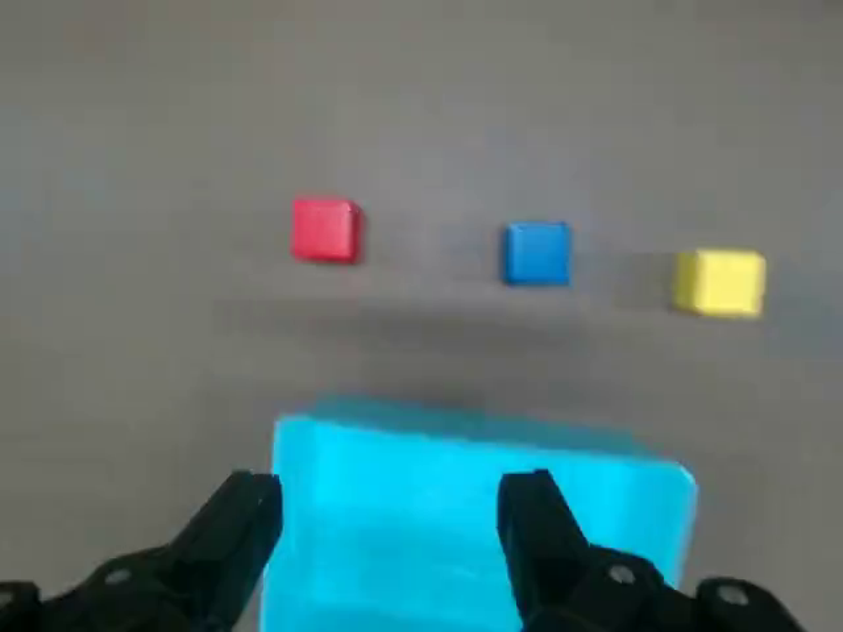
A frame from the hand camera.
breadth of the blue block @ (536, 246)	5.4 centimeters.
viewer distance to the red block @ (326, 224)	42.4 centimeters.
